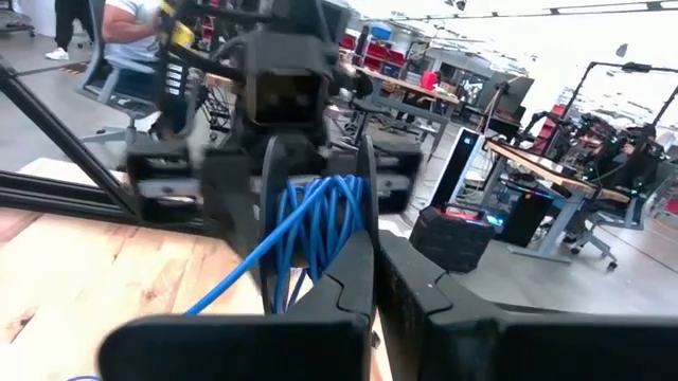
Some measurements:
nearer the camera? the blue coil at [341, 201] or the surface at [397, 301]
the surface at [397, 301]
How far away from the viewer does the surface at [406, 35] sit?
approx. 487 centimetres
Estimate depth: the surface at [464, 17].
approx. 466 centimetres
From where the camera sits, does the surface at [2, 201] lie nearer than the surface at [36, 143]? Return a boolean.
true
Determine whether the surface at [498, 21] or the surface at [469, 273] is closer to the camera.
the surface at [469, 273]
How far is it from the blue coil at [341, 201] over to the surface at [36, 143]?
approx. 299 centimetres
